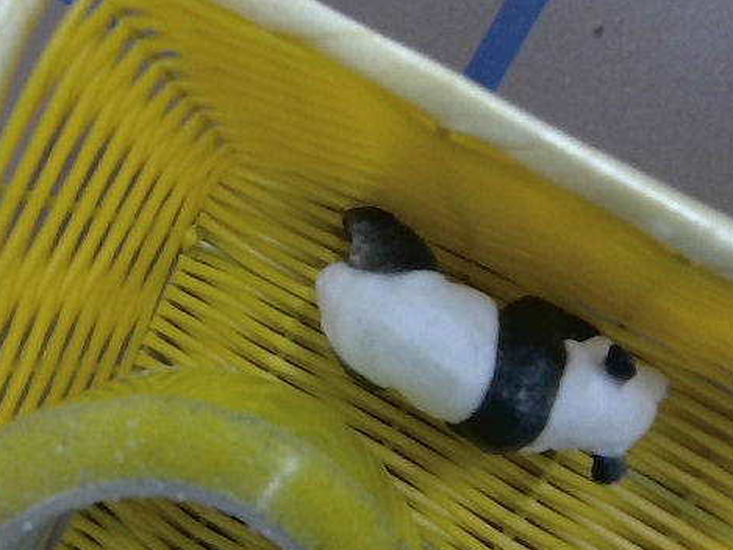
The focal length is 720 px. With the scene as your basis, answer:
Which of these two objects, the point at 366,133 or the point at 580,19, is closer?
the point at 366,133

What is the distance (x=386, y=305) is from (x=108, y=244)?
0.249 feet

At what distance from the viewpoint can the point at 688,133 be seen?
194 millimetres

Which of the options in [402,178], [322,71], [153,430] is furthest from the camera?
[402,178]

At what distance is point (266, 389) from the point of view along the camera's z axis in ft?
0.416

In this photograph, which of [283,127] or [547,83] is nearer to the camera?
[283,127]

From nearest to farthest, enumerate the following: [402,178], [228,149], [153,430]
1. [153,430]
2. [402,178]
3. [228,149]

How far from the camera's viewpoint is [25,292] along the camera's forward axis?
6.78 inches

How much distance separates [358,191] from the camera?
0.187 meters

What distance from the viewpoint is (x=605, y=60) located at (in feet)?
0.640

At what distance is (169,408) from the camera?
0.359ft

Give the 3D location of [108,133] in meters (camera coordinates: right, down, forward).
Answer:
(-0.062, -0.034, 0.168)

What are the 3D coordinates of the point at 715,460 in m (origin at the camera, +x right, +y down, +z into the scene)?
(0.089, 0.047, 0.191)

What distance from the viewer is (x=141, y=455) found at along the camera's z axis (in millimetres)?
108

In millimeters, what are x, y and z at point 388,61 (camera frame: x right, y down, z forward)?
(4, -40, 133)

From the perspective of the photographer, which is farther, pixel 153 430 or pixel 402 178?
pixel 402 178

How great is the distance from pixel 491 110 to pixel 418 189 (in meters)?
0.041

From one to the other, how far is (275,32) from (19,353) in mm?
106

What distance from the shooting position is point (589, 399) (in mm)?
156

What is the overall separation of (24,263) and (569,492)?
0.152 metres

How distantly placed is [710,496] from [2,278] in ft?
0.605

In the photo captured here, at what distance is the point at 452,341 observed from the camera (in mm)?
155

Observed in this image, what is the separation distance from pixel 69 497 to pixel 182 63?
10.1cm
